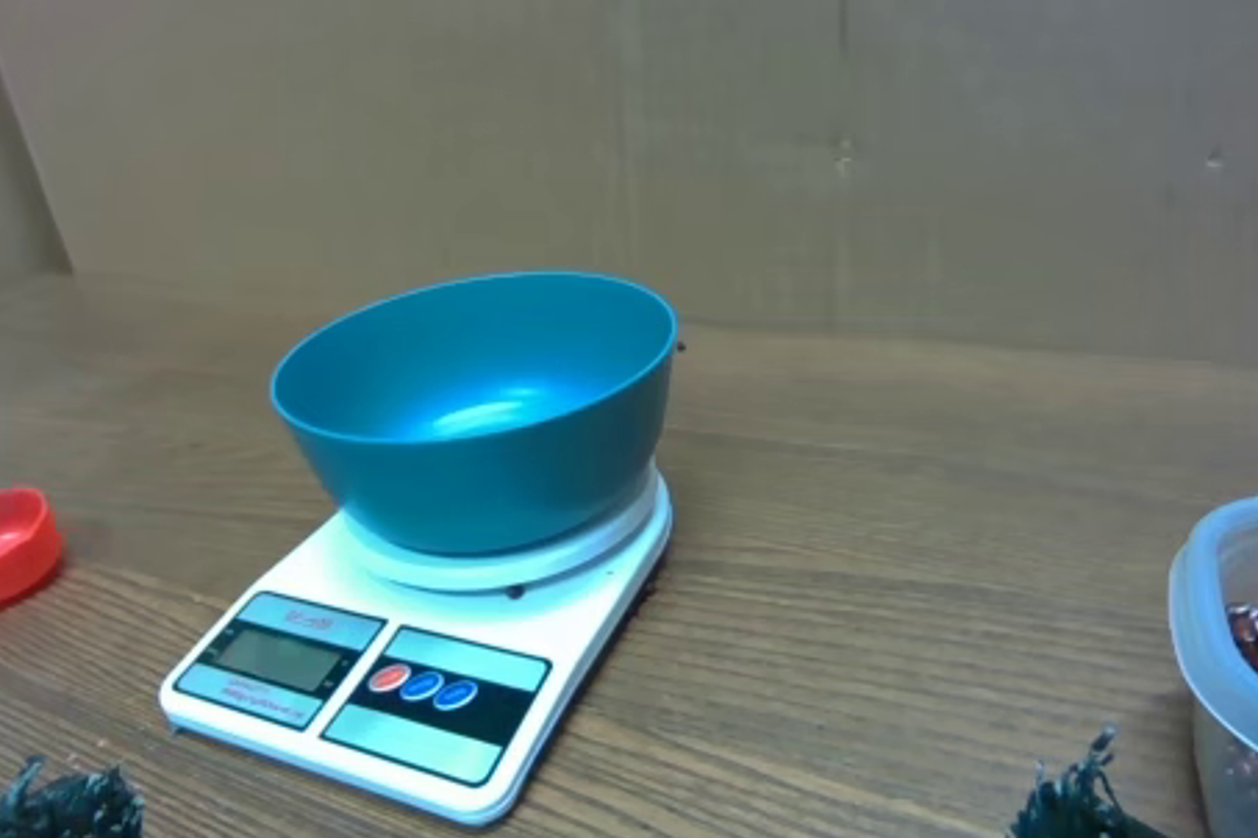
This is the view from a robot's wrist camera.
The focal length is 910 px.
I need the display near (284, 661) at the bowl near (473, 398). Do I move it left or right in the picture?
Right.
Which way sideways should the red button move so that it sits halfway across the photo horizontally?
Right.
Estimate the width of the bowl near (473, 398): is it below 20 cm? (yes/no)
Yes.
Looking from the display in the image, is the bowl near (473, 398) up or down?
Up.
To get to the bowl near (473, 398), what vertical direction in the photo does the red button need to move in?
Up.
